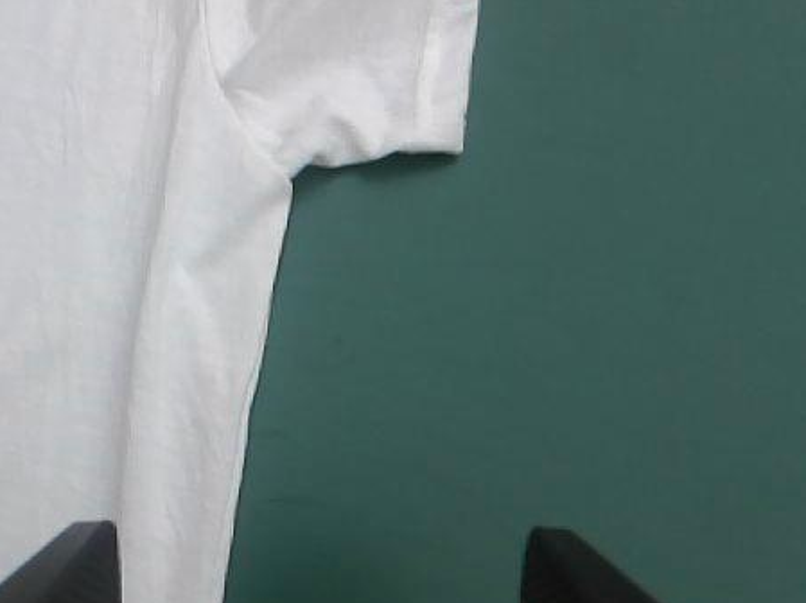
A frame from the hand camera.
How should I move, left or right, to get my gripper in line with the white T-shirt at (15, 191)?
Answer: Left
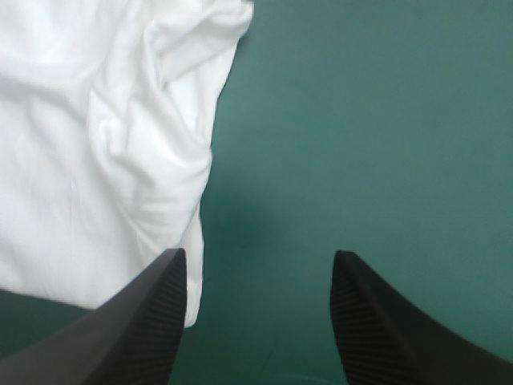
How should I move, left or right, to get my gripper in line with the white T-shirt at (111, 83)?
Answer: Left
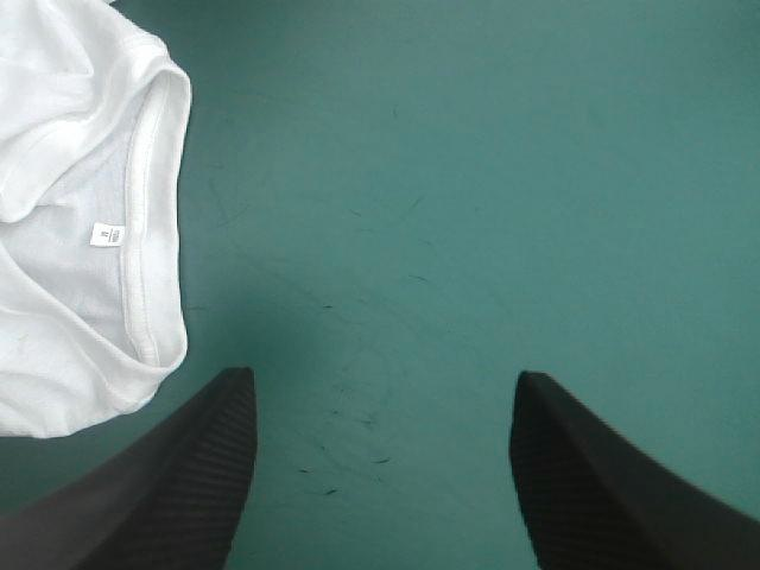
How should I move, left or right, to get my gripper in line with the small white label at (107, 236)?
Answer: Left
